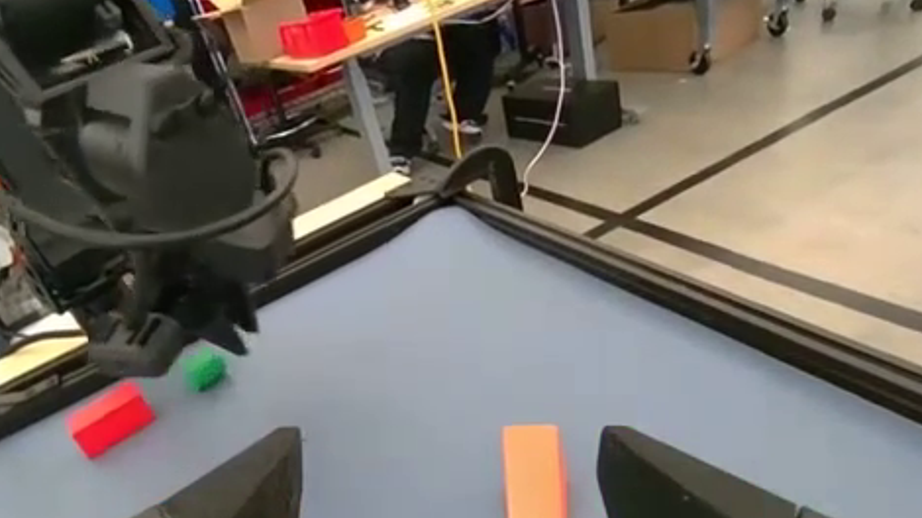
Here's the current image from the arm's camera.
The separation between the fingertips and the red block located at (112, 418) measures 447mm.
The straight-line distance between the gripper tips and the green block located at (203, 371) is 449mm.
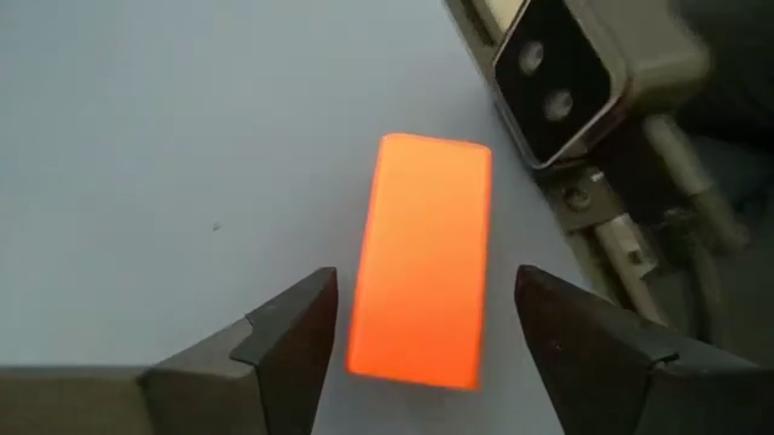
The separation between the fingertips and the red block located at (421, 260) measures 18mm.
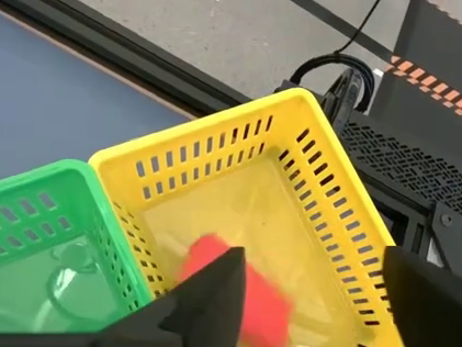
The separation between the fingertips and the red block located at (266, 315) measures 83mm.
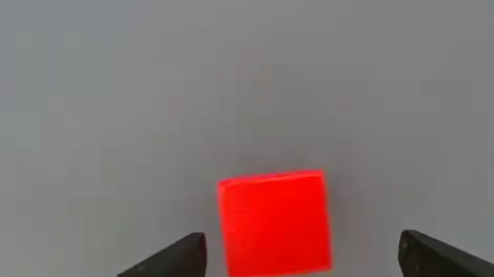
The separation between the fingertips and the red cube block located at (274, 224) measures 15mm.
